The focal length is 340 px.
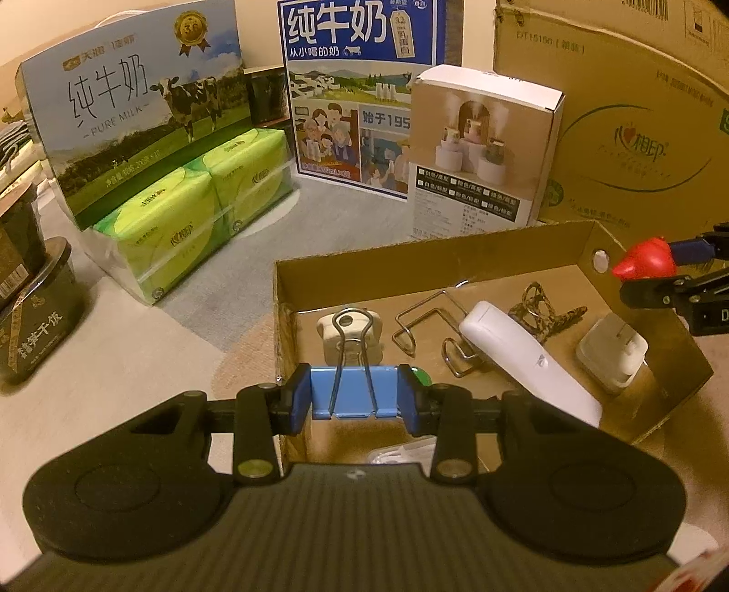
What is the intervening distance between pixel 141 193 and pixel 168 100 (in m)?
0.109

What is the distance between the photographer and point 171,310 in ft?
1.033

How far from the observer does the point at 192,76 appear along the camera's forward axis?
30.2 cm

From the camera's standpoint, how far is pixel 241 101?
383 millimetres

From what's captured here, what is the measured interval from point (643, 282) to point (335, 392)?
190 mm

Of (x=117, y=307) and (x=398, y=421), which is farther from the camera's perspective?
(x=117, y=307)

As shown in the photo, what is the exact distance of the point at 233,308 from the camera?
1.031ft

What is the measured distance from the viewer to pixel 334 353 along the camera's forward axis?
0.787ft

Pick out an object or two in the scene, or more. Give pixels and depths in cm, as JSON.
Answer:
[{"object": "white remote", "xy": [520, 360], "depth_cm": 21.9}, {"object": "white plug", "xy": [613, 355], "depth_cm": 22.0}, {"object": "blue binder clip", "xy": [351, 397], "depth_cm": 13.6}, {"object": "milk boxes", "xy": [360, 87], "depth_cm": 36.2}]

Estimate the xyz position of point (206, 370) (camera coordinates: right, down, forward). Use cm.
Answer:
(-12.7, 7.0, 26.4)

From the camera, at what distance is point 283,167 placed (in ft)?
1.395

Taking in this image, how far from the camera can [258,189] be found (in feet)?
1.311

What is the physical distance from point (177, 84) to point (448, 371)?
403 mm

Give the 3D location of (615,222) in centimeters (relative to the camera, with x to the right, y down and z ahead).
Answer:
(33.6, -8.5, 33.9)

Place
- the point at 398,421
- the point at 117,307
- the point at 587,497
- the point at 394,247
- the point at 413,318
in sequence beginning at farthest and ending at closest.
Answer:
the point at 117,307
the point at 413,318
the point at 394,247
the point at 398,421
the point at 587,497

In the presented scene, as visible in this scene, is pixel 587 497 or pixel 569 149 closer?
pixel 587 497

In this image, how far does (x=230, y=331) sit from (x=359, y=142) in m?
0.288

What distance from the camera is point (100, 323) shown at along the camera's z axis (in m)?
0.304
